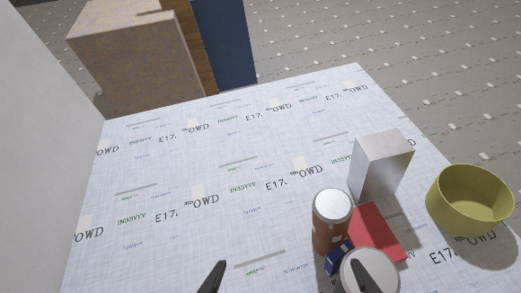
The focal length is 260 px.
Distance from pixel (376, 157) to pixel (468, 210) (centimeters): 21.2
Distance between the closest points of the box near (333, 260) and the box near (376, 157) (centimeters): 10.2
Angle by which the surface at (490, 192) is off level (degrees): 90
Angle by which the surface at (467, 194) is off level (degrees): 0
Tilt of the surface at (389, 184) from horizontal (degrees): 90
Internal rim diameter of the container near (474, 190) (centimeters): 10.5
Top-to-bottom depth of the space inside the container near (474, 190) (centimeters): 5.4
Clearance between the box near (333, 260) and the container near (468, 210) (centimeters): 17.1
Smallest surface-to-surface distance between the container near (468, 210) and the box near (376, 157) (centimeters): 5.2
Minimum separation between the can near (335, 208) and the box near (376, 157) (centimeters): 6.8
